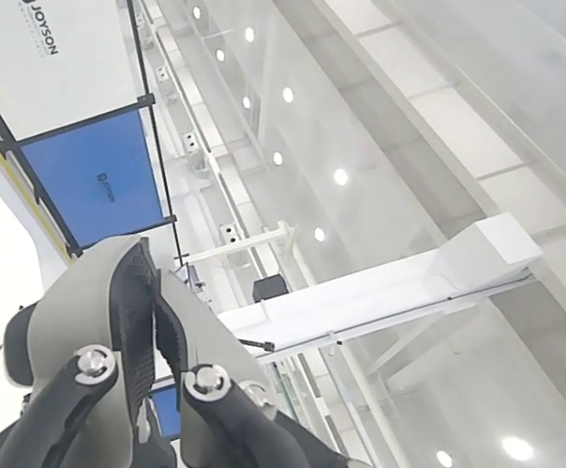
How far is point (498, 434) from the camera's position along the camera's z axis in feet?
13.186

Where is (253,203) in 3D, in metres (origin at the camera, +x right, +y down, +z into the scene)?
(-0.423, -0.419, 6.241)

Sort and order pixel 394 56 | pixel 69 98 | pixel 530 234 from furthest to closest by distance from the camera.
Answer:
1. pixel 394 56
2. pixel 530 234
3. pixel 69 98

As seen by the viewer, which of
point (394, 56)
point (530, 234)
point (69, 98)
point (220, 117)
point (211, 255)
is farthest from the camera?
point (220, 117)

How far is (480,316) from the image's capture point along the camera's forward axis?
13.289 ft

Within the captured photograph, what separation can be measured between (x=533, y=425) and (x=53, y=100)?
408.3 centimetres

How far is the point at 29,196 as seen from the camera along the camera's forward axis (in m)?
2.887

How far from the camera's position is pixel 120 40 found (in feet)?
7.377

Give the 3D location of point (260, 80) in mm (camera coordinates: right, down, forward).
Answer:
(-310, -1979, 5859)

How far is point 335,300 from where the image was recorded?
3220 mm

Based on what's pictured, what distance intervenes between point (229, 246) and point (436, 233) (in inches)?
96.36

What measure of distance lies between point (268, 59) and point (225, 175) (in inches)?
61.69

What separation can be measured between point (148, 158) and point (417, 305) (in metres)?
2.127

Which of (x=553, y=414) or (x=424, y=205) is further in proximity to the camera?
(x=424, y=205)

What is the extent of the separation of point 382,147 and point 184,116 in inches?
114.10

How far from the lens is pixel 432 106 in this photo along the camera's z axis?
3.910m

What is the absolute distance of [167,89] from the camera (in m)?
6.230

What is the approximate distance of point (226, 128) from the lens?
6418 mm

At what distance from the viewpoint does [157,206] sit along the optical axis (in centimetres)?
359.2

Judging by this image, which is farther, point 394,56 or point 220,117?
point 220,117

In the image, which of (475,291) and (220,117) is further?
(220,117)

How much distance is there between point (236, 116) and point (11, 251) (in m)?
6.213

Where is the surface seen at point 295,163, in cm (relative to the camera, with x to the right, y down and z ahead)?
(12.0, -85.6, 564.7)
